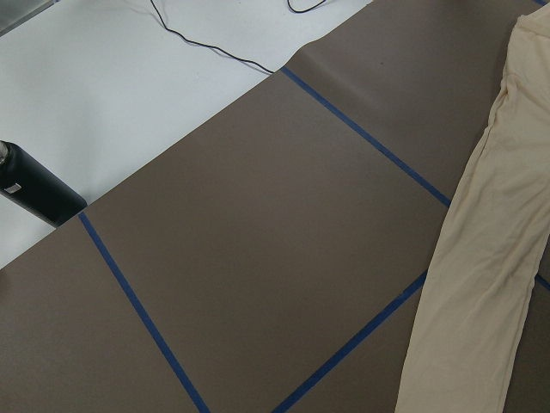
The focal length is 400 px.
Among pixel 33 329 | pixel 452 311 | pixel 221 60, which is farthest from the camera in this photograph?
pixel 221 60

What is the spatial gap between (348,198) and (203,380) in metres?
0.300

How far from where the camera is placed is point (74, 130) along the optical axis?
820 mm

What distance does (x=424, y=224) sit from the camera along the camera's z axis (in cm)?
52.4

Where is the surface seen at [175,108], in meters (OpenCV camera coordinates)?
(-0.201, -0.202, 0.808)

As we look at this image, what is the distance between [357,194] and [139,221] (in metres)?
0.317

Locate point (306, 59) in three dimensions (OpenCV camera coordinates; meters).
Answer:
(0.052, -0.253, 0.678)

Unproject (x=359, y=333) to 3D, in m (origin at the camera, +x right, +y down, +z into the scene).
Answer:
(0.100, 0.149, 0.477)

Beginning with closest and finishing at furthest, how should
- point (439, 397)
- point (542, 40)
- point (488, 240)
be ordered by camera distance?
point (439, 397) → point (488, 240) → point (542, 40)

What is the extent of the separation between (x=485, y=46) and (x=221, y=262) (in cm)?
53.7

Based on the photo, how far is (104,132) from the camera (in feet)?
2.646

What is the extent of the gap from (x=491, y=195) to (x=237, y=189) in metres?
0.347

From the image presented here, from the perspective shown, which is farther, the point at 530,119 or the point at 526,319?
the point at 530,119

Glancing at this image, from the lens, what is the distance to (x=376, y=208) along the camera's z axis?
0.544 m

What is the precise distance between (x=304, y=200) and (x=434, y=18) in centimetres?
40.6

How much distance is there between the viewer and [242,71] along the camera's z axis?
0.827m

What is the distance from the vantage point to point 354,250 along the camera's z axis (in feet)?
1.714

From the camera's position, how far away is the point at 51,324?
535mm

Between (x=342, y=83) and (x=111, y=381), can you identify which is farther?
(x=342, y=83)

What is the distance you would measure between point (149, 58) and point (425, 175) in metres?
0.653

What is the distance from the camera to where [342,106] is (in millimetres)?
626

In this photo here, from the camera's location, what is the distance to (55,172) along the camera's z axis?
77.7 cm
